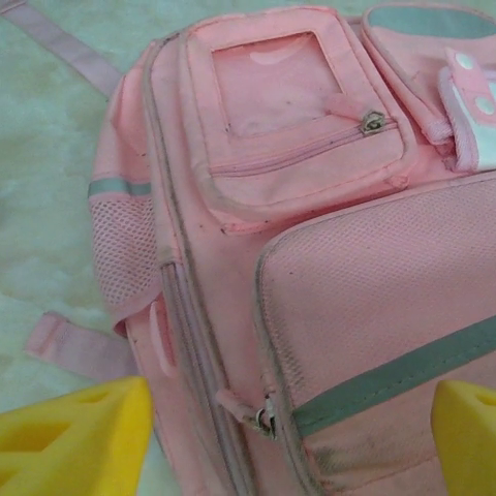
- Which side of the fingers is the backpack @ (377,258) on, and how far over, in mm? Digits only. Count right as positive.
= +37
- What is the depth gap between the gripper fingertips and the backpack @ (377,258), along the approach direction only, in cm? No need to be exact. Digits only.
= 9
